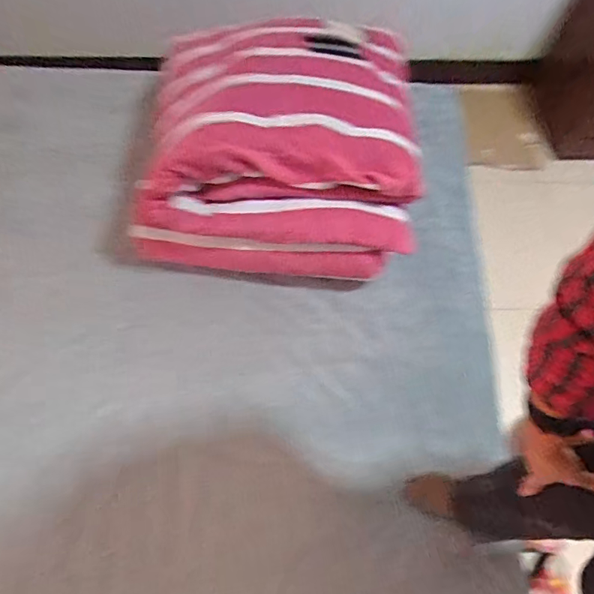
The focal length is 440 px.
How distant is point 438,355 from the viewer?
42.18 inches

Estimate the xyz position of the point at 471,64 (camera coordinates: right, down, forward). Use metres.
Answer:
(0.679, -0.904, 1.706)

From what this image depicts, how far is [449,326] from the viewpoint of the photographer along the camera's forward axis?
109.2 cm

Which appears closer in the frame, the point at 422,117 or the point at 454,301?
the point at 454,301

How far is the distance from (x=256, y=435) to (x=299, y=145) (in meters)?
0.64

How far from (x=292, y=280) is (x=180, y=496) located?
0.55m

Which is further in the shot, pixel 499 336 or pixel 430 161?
pixel 430 161

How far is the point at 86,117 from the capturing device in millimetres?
1196

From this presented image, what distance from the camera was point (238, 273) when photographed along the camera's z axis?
3.660 feet

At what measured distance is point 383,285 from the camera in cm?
111.0

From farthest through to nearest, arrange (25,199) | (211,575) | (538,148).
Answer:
(538,148) → (25,199) → (211,575)

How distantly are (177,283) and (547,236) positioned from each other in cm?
143.9

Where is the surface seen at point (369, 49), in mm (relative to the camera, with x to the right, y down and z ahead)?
(161, -548, 972)

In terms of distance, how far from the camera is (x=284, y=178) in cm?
90.9

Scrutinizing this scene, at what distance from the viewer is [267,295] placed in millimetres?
1128

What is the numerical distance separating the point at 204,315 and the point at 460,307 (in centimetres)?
64.7

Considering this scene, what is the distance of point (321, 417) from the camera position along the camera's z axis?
1.01 m

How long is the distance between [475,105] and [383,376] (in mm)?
1265

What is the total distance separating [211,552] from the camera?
2.929ft

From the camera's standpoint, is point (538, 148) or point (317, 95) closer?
point (317, 95)

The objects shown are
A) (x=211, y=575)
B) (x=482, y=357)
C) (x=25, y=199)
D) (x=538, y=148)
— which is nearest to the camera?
(x=211, y=575)

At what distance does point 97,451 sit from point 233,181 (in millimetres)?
642

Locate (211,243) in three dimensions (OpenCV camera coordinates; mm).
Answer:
(-202, -127, 1038)
